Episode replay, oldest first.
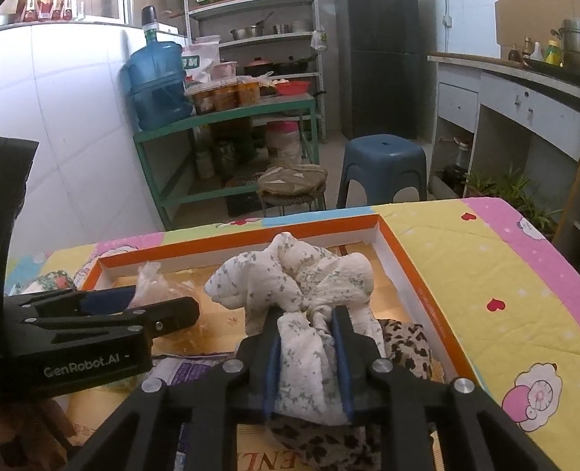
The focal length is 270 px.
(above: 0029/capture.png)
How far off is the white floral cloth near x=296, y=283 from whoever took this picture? 11.6 cm
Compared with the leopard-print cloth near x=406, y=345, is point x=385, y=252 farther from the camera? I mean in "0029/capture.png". yes
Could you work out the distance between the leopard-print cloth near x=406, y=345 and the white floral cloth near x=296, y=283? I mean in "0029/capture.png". 6.0 cm
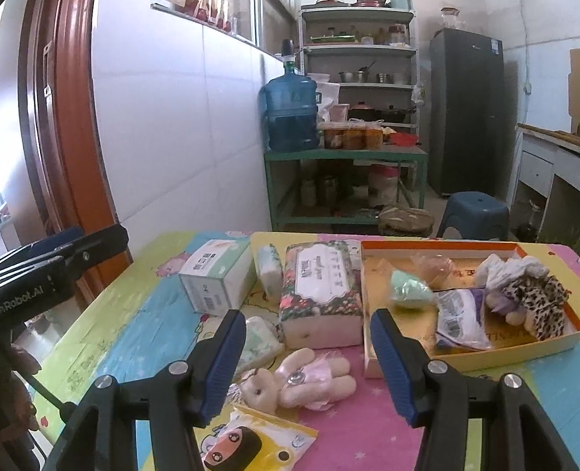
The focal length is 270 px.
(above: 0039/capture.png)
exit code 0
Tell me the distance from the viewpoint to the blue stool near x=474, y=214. 93.1 cm
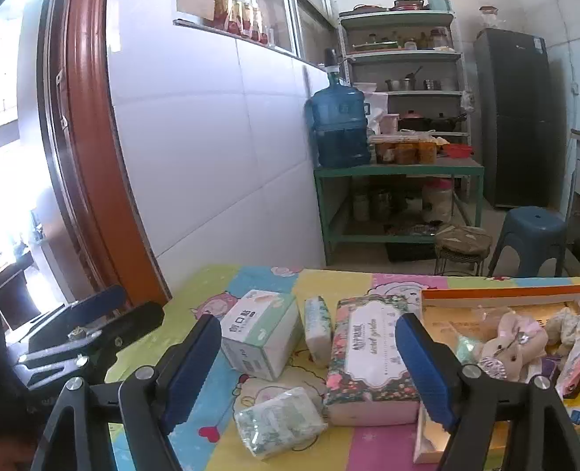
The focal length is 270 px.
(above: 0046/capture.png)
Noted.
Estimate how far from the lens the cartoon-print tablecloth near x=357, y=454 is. 18.1 cm
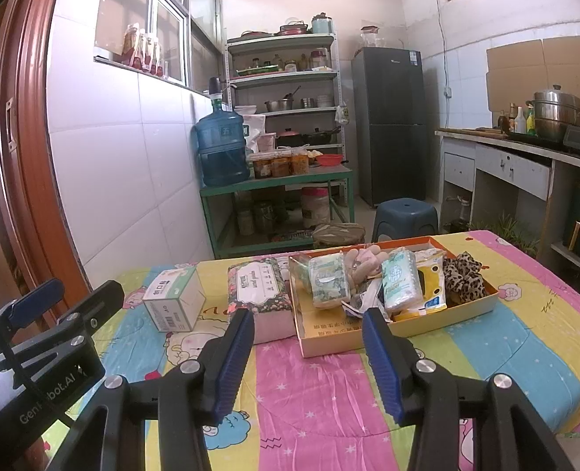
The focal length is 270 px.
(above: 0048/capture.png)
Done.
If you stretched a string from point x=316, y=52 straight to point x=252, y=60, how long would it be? 63.7 cm
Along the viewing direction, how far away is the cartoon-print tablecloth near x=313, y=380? 27.6 cm
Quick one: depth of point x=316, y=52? 224.9 cm
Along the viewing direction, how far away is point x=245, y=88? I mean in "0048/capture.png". 238.4 cm
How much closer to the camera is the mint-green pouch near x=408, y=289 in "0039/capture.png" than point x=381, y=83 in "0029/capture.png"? 145.1 cm
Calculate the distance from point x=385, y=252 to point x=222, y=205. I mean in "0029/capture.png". 136.9 cm
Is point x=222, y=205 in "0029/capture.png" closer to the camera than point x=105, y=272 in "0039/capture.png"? no
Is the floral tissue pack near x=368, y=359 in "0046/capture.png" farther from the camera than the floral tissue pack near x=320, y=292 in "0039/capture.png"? no
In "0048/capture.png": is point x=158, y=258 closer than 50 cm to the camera no
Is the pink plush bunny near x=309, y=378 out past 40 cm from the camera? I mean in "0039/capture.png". no
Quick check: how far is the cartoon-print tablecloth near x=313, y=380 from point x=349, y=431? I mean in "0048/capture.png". 7.8 cm
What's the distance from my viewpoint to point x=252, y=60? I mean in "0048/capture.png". 229.6 cm
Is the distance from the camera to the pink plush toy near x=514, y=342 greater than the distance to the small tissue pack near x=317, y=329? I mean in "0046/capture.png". no
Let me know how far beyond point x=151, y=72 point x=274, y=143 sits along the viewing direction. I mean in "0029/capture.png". 75.3 cm
